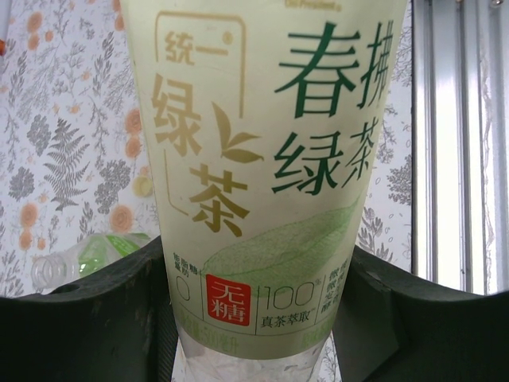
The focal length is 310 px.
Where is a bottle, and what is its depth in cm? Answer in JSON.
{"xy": [56, 270], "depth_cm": 28.1}
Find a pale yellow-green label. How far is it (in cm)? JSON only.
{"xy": [262, 95], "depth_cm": 5.5}
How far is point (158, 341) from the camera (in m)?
0.101
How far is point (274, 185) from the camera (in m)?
0.063
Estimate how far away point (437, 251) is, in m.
0.314
